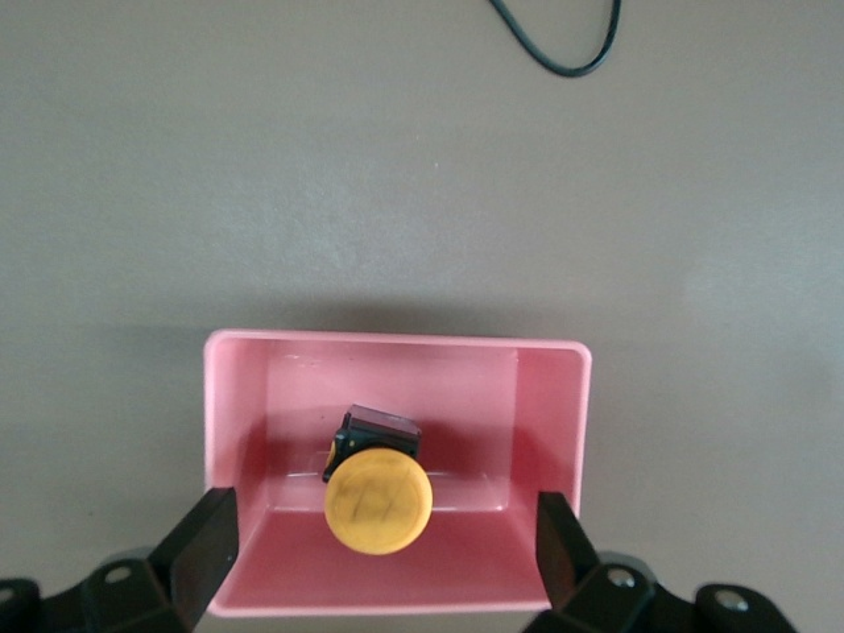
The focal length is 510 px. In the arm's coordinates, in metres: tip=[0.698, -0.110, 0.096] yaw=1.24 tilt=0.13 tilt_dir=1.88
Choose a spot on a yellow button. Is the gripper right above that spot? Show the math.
Yellow button: pixel (379, 495)
Going straight down, the gripper lands at: (389, 484)
Error right in the image: about -0.004 m
Error up in the image: about -0.004 m
Image right, in the arm's axes = (cos(yaw), sin(yaw)) = (cos(1.24), sin(1.24)) = (0.325, 0.946)
Image up, in the arm's axes = (-sin(yaw), cos(yaw)) = (-0.946, 0.325)
Move = error right * image right + error up * image up = -0.004 * (0.325, 0.946) + (-0.004) * (-0.946, 0.325) = (0.002, -0.005) m
New position = tip + move = (0.698, -0.110) + (0.002, -0.005) = (0.700, -0.115) m
Length of the move = sqrt(0.002^2 + (-0.005)^2) = 0.005 m
Lined up (within 0.02 m)? 0.005 < 0.02, so yes
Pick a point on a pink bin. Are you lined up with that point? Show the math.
Pink bin: pixel (496, 405)
Going straight down, the gripper lands at: (389, 484)
Error right in the image: about 0.059 m
Error up in the image: about 0.010 m
Image right, in the arm's axes = (cos(yaw), sin(yaw)) = (cos(1.24), sin(1.24)) = (0.325, 0.946)
Image up, in the arm's axes = (-sin(yaw), cos(yaw)) = (-0.946, 0.325)
Move = error right * image right + error up * image up = 0.059 * (0.325, 0.946) + 0.010 * (-0.946, 0.325) = (0.010, 0.059) m
New position = tip + move = (0.698, -0.110) + (0.010, 0.059) = (0.708, -0.051) m
Length of the move = sqrt(0.010^2 + 0.059^2) = 0.060 m
Lined up (within 0.02 m)? 0.060 >= 0.02, so no
